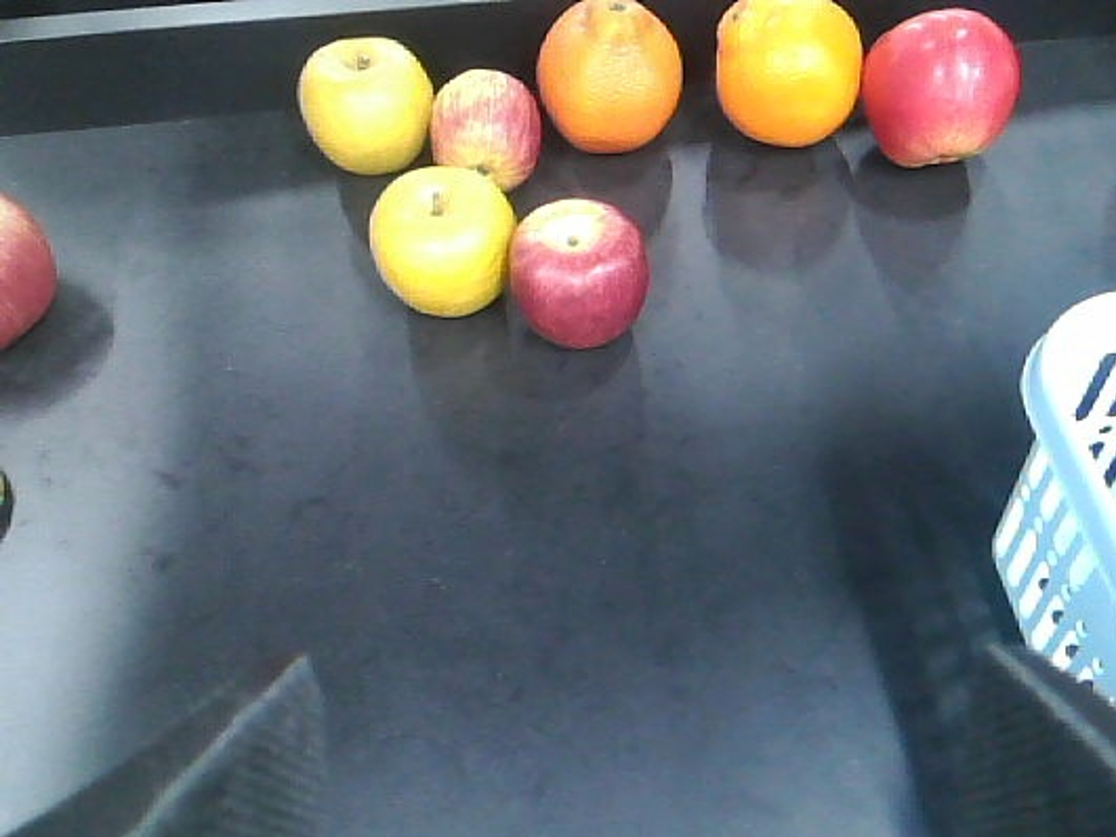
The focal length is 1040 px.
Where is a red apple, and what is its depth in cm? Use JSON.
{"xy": [940, 83], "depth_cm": 61.2}
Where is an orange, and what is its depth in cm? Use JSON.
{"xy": [610, 62], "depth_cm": 62.6}
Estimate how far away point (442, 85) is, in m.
0.708
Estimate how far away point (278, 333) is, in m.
0.595
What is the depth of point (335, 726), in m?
0.464
